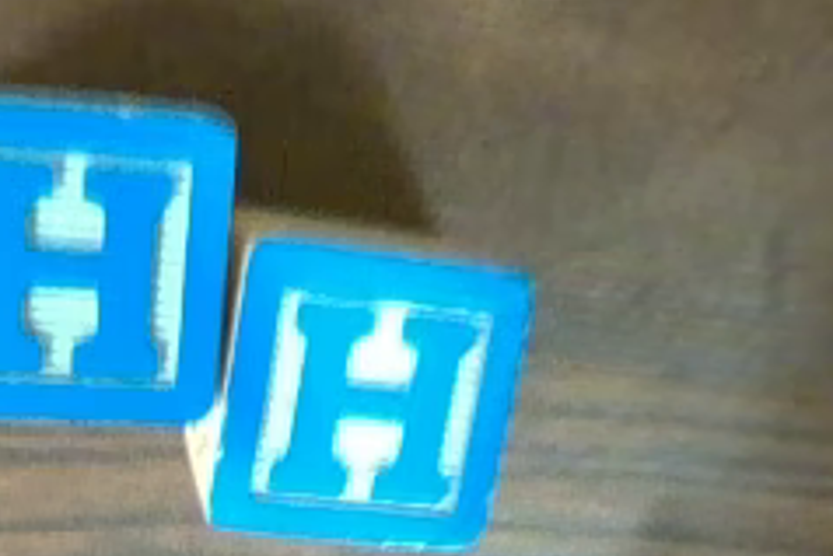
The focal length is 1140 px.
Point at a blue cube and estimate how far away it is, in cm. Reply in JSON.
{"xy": [61, 239], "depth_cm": 10.9}
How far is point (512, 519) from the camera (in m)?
0.16
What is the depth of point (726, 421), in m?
0.16
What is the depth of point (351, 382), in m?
0.12
